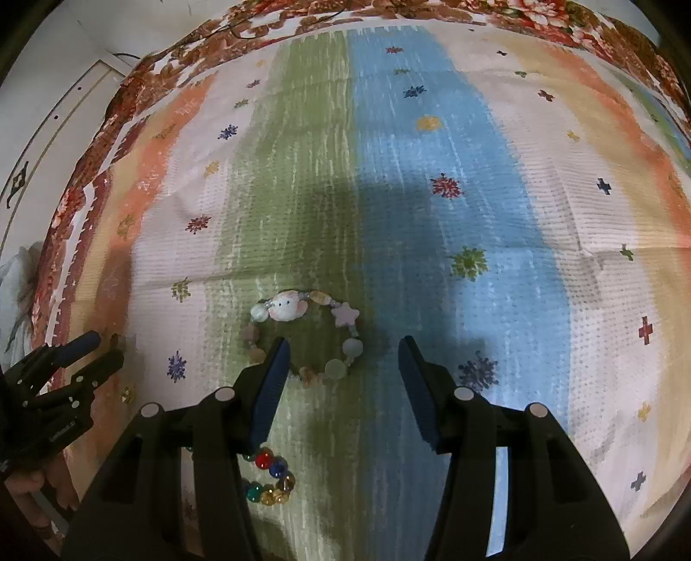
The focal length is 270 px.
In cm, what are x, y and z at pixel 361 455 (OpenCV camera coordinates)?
(0.8, 9.2, 11.6)

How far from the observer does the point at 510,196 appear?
14.2 cm

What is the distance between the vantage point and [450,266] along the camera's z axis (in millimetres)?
138

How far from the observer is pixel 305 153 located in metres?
0.191

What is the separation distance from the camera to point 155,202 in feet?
0.727

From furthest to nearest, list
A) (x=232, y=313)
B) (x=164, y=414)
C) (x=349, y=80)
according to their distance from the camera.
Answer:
(x=349, y=80) > (x=232, y=313) > (x=164, y=414)

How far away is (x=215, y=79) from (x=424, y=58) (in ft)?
1.089

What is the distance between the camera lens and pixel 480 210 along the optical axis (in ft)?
0.474

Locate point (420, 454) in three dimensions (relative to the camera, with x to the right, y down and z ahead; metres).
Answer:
(0.038, 0.089, 0.110)

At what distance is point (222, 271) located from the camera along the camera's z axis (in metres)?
0.170

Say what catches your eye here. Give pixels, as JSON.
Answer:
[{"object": "pastel bracelet", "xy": [302, 332]}]

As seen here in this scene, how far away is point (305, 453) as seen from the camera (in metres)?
0.121

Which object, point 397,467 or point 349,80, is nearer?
point 397,467

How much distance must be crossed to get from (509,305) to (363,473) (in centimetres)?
11.9

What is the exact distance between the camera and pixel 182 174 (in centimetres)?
22.4

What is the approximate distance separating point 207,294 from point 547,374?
0.715 feet

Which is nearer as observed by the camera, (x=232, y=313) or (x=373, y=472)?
(x=373, y=472)

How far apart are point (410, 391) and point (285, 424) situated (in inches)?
2.99
